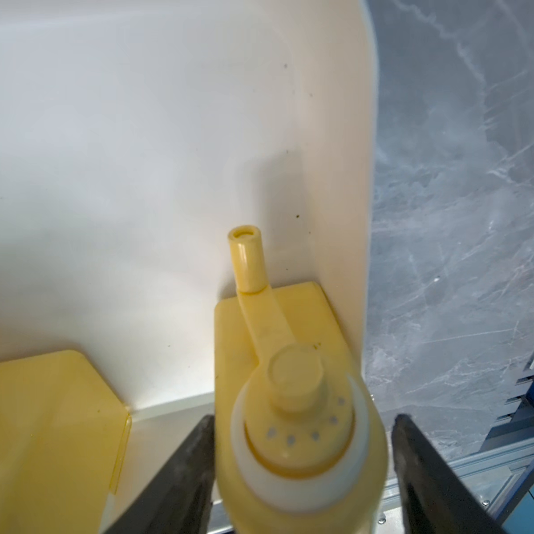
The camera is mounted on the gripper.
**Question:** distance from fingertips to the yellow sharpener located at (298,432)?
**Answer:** 3.4 cm

